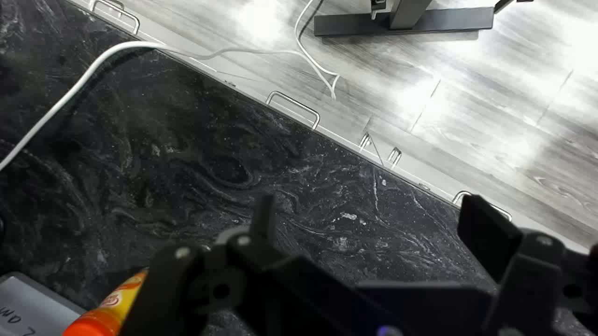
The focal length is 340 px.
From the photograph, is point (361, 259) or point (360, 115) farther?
point (360, 115)

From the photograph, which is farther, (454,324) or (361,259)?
(361,259)

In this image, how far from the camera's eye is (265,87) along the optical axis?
4.441ft

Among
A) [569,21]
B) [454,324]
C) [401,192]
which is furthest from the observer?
[569,21]

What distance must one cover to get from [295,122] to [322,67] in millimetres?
836

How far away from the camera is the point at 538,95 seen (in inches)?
48.43

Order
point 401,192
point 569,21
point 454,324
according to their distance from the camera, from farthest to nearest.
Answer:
1. point 569,21
2. point 401,192
3. point 454,324

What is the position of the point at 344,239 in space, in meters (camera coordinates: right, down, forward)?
(0.068, 0.114, 0.554)

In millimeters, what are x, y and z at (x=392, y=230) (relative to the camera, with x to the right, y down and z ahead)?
(142, 97, 538)

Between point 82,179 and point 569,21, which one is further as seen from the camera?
point 569,21

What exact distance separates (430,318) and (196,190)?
546mm

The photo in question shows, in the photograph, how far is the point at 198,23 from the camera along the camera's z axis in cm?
134.2

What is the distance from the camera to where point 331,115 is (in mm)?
1339

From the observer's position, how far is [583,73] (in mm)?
1207

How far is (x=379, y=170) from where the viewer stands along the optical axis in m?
0.530

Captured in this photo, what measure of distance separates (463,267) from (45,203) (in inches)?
29.42

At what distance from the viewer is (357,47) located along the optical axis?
1.288 metres

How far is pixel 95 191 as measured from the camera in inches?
24.54

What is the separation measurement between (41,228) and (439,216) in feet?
2.373

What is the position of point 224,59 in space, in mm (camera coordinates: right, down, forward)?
(-306, -434, 1365)

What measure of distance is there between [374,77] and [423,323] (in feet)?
4.237

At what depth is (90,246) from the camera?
64.7 cm

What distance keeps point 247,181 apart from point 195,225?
12.8 cm
